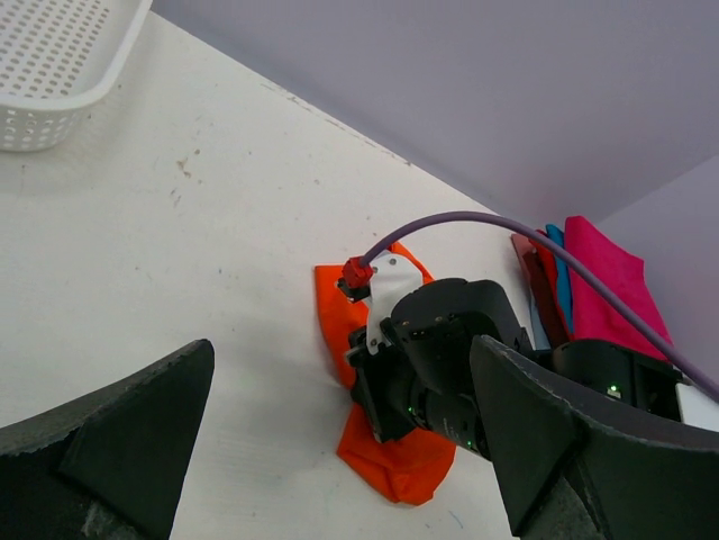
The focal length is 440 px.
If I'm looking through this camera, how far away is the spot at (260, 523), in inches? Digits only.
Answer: 13.8
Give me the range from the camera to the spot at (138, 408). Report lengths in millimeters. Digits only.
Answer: 97
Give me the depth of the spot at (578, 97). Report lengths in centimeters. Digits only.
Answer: 71.6
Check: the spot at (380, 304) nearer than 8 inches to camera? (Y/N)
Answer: N
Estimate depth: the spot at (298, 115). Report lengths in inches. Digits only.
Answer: 25.3
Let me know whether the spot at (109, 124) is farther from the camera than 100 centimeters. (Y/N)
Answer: N
